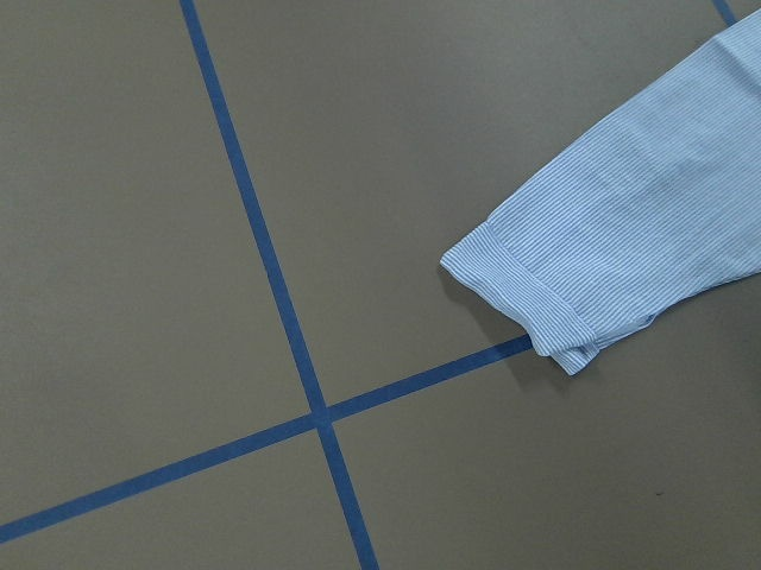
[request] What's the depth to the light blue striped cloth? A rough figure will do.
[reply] roughly 391 mm
